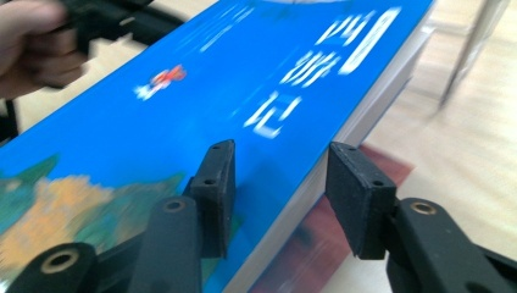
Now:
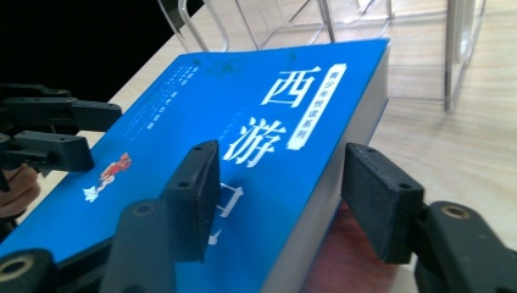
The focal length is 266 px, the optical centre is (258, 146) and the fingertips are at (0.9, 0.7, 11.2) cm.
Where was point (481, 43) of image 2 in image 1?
[481, 59]
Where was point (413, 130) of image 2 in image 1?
[410, 116]
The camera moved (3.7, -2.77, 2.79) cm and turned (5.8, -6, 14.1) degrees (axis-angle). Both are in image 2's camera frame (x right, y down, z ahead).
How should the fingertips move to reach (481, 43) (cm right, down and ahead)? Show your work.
Same point in image 1: (481, 59)
Lens distortion: small, but there's too little parallax to triangulate reliably
Estimated depth ~ 21.8 cm
Right of the camera ~ 18.5 cm
Down from the camera ~ -8.5 cm
From the fingertips = (right, down, depth) - fingertips = (18.5, -8.5, 21.8) - (0.9, 0.7, 11.2) = (17.6, -9.2, 10.6) cm
Between the fingers? no
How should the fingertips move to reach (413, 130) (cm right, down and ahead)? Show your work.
Same point in image 1: (410, 116)
Lens distortion: small
Without the rotation = (410, 116) rotated by (-5.8, 6, -14.1) degrees = (437, 100)
Disparity in y = 100 - 130 = -30 px
Pixels from centre = 100 - 146 = -46 px
Depth = (focal length * move down - pixels from centre * move ahead) / disparity = (266 * (-2.77) - (-46) * 2.79) / (-30) = (-736.82 - (-128.34)) / (-30) = -608.48 / (-30) = 20.3 cm
Right of the camera ~ 12.0 cm
Down from the camera ~ -1.2 cm
From the fingertips = (right, down, depth) - fingertips = (12.0, -1.2, 20.3) - (0.9, 0.7, 11.2) = (11.1, -1.9, 9.1) cm
Between the fingers? no
